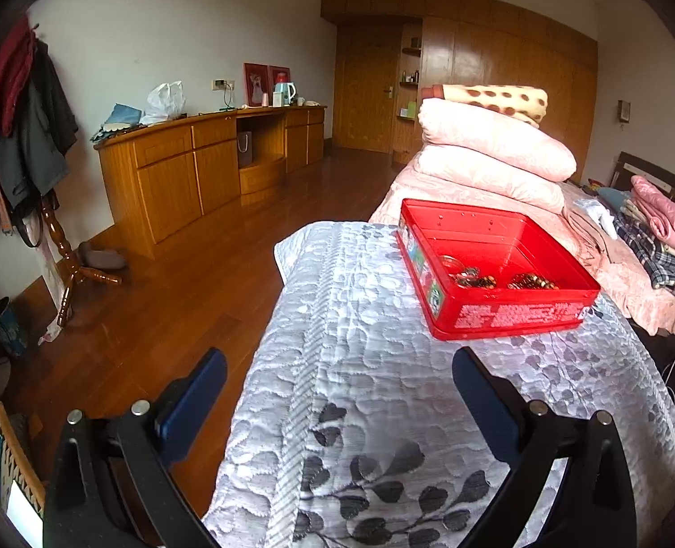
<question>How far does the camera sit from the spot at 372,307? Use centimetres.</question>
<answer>About 30.1cm</answer>
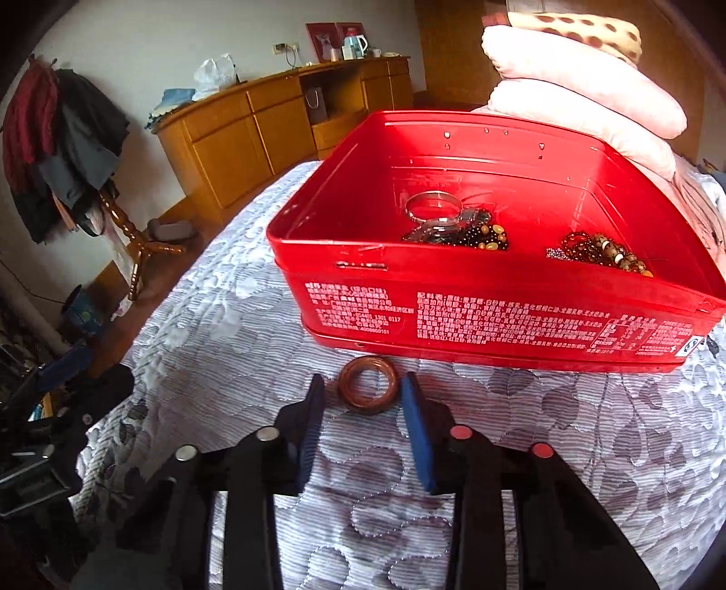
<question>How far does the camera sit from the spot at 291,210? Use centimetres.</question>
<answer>About 11.7cm</answer>
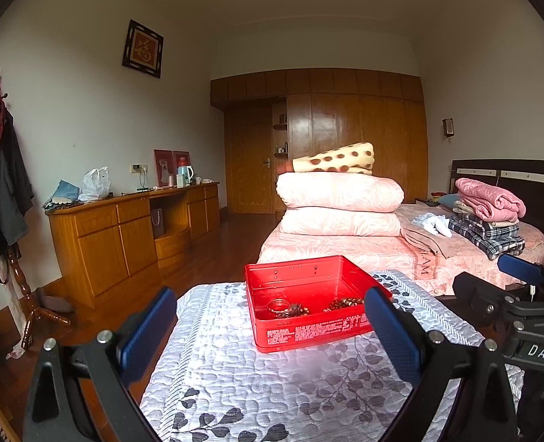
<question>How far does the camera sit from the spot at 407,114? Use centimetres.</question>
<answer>About 300.5cm</answer>
